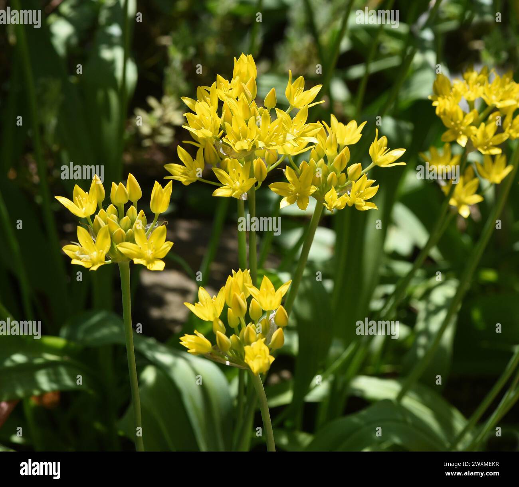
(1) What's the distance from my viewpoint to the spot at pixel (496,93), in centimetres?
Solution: 49.3cm
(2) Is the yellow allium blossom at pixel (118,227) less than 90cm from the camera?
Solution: Yes
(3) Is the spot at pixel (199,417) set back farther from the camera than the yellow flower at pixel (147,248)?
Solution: Yes
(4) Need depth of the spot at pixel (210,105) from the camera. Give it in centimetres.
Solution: 41.1cm
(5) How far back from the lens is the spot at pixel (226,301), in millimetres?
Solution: 382mm
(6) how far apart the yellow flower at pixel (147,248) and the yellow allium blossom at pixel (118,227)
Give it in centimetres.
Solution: 1.7cm
